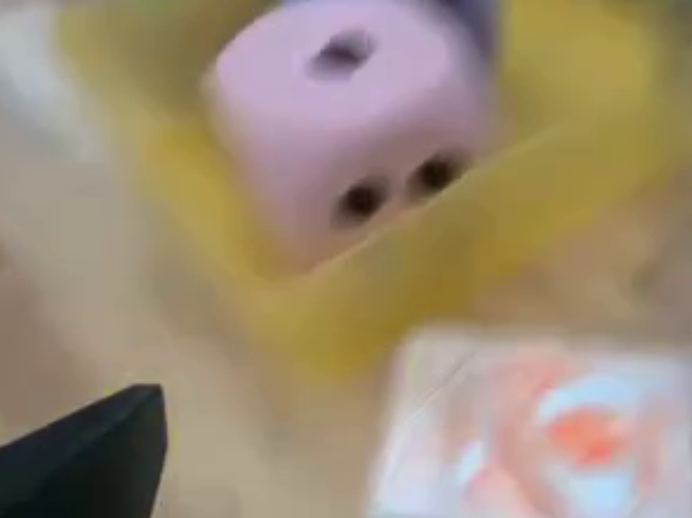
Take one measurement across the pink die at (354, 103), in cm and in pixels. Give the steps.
True size ≈ 8.2 cm
Opposite edges: (240, 167), (469, 40)
Apparent size = √((469 - 240)² + (167 - 40)²) = 262 px
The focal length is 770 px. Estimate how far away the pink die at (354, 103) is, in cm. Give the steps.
Distance = focal length · true size / apparent size = 770 · 8.2 / 262 = 24.1 cm
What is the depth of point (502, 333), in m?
0.27
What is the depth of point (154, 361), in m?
0.28
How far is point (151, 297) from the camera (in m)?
0.30
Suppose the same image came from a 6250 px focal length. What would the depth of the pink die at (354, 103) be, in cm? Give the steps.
Distance = focal length · true size / apparent size = 6250 · 8.2 / 262 = 195.6 cm
